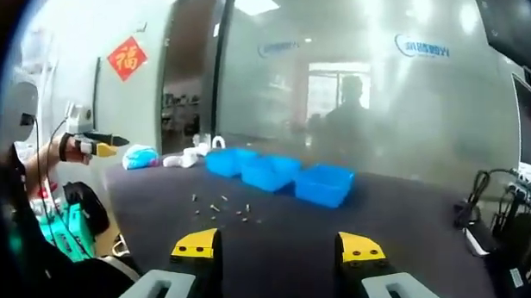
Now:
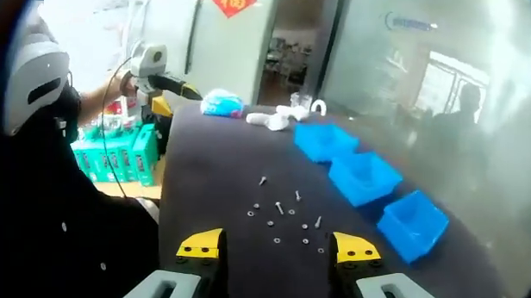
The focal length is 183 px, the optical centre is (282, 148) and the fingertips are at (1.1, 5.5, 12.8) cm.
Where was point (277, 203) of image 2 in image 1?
[212, 206]
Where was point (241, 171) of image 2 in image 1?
[175, 196]
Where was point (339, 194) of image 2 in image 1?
[257, 189]
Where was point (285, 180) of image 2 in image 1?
[211, 193]
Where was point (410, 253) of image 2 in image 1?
[333, 201]
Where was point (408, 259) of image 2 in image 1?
[334, 205]
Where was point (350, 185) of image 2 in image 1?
[263, 179]
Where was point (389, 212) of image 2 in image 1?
[300, 181]
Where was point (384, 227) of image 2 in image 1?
[301, 193]
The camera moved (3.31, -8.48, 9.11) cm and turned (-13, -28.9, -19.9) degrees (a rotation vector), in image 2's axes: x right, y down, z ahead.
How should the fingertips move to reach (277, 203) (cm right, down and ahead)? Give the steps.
Match in image 1: (212, 206)
Lens distortion: small
With the camera's turn undone = (212, 206) rotated by (13, 28.9, 19.9) degrees = (300, 151)
Shift in y = 151 − 203 = -52 px
Pixels from centre = 151 − 148 = 3 px
Depth = (focal length × move down − pixels from centre × move ahead) ÷ shift = (183 × (-8.48) − 3 × 9.11) ÷ (-52) = (-1551.84 − 27.33) ÷ (-52) = -1579.17 ÷ (-52) = 30.4 cm
Right of the camera ≈ -0.9 cm
Down from the camera ≈ 9.4 cm
Offset = (right, down, depth) − fingertips = (-0.9, 9.4, 30.4) − (1.1, 5.5, 12.8) = (-2.0, 3.9, 17.6) cm
Between the fingers? no
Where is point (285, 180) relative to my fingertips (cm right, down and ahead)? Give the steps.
Match in image 1: (211, 193)
Lens distortion: small
With the camera's turn undone = (211, 193) rotated by (13, 28.9, 19.9) degrees = (303, 140)
Shift in y = 140 − 180 = -40 px
Pixels from centre = 140 − 148 = -8 px
Depth = (focal length × move down − pixels from centre × move ahead) ÷ shift = (183 × (-8.48) − (-8) × 9.11) ÷ (-40) = (-1551.84 − (-72.88)) ÷ (-40) = -1478.96 ÷ (-40) = 37.0 cm
Right of the camera = (x − centre x) × depth ÷ focal length = (285 − 282) × 37.0 ÷ 183 = 0.6 cm
Down from the camera = (y − centre y) × depth ÷ focal length = (180 − 148) × 37.0 ÷ 183 = 6.5 cm
Offset = (right, down, depth) − fingertips = (0.6, 6.5, 37.0) − (1.1, 5.5, 12.8) = (-0.5, 1.0, 24.2) cm
Between the fingers? no
